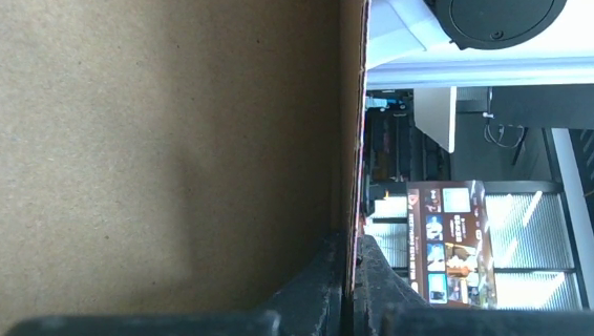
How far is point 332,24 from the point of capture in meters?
0.134

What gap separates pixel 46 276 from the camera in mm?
119

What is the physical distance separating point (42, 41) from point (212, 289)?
7.7cm

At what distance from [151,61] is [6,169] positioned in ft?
0.143

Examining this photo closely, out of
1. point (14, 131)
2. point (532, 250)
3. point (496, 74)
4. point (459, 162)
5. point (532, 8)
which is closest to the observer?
point (14, 131)

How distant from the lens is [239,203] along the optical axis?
13.7 centimetres

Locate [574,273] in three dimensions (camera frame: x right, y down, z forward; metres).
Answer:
(2.396, 0.910, 3.611)

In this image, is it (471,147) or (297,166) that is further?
(471,147)

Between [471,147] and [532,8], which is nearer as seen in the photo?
[532,8]

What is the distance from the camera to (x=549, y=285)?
3693 mm

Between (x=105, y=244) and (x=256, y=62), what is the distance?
2.53 inches

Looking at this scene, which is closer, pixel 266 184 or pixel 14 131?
pixel 14 131

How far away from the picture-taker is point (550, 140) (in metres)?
3.984

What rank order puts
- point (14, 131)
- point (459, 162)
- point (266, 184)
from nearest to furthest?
point (14, 131)
point (266, 184)
point (459, 162)

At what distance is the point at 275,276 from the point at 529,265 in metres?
4.287

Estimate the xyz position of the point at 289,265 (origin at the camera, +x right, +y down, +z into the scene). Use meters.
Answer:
(-0.002, 0.030, 0.140)

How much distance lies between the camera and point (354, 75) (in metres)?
0.110

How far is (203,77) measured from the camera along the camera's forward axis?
0.437 feet

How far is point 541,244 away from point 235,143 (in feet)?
14.209

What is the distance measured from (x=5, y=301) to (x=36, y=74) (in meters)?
0.055

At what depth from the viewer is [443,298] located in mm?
3668

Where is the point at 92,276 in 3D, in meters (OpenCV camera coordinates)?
(-0.052, 0.028, 0.123)

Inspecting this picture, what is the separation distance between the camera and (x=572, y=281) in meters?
3.619
